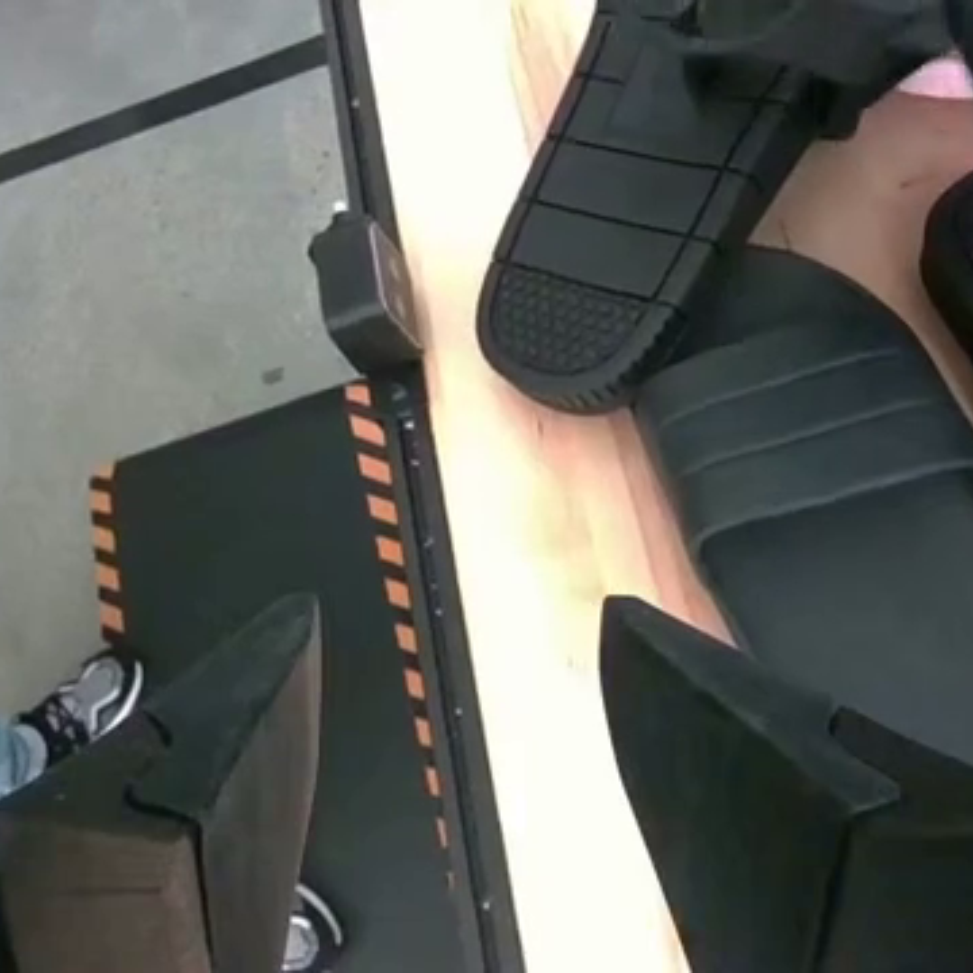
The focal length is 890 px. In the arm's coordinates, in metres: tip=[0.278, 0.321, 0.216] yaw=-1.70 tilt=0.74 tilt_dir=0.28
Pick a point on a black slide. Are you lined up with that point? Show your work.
Black slide: at (890, 512)
Spot straight below the gripper: (648, 715)
Gap right in the picture ~ 0.076 m
Gap up in the picture ~ 0.052 m
Picture right, in the arm's axes = (cos(yaw), sin(yaw)) = (cos(-1.70), sin(-1.70)) = (-0.129, -0.992)
Picture up, in the arm's axes = (-sin(yaw), cos(yaw)) = (0.992, -0.129)
Move = gap right * picture right + gap up * picture up = 0.076 * (-0.129, -0.992) + 0.052 * (0.992, -0.129) = (0.042, -0.082) m
New position = tip + move = (0.278, 0.321) + (0.042, -0.082) = (0.320, 0.239) m
Length of the move = sqrt(0.042**2 + (-0.082)**2) = 0.092 m
Lined up (within 0.02 m)? 0.092 >= 0.02, so no
